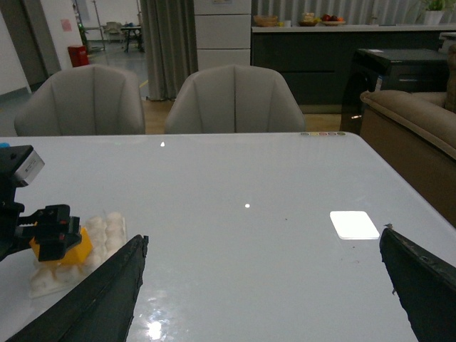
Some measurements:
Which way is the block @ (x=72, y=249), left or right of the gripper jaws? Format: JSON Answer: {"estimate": "left"}
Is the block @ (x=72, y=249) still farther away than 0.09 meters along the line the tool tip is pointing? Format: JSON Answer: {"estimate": true}
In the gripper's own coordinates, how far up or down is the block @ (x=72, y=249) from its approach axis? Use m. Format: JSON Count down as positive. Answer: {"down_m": 0.20}
